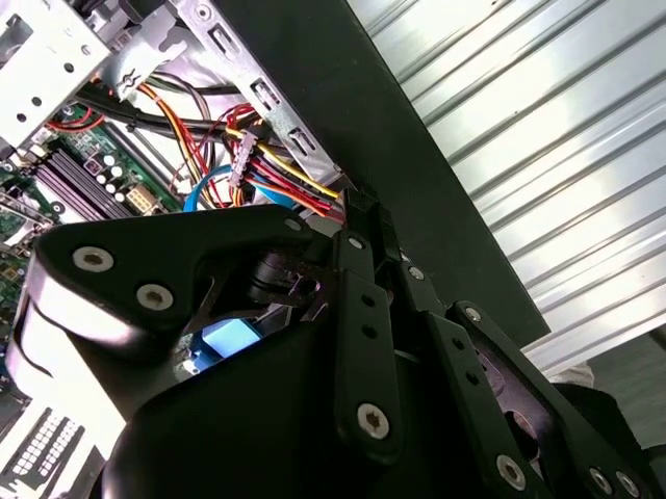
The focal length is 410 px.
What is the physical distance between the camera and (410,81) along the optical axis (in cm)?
31.1

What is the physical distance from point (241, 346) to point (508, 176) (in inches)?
10.33

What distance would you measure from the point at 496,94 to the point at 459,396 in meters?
0.300

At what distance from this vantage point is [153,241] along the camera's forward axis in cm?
8.4

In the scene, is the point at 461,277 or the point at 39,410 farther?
the point at 39,410

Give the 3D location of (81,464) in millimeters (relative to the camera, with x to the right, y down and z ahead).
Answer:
(-245, 213, 399)

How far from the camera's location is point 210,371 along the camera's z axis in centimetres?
7.0

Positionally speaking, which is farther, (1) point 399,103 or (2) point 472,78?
(2) point 472,78

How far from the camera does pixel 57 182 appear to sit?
0.318 metres

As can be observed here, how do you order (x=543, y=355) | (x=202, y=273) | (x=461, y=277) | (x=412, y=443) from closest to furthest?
(x=412, y=443), (x=202, y=273), (x=461, y=277), (x=543, y=355)

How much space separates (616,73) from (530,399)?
12.48 inches

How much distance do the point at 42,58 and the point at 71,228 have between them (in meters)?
0.115

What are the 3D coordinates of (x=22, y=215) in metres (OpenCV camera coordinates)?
(-0.247, -0.025, 0.325)

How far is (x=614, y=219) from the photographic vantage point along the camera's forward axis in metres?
0.371

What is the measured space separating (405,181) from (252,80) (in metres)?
0.070

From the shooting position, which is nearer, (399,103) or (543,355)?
(399,103)

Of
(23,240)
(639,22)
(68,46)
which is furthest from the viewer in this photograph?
(23,240)

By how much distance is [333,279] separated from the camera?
100mm

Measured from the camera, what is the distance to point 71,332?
7.0 centimetres

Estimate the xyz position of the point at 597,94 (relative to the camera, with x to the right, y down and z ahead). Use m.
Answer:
(0.207, -0.120, 0.317)

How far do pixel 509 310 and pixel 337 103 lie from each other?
12.8 centimetres

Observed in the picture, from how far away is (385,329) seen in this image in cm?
8.6

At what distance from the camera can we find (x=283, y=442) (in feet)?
0.209
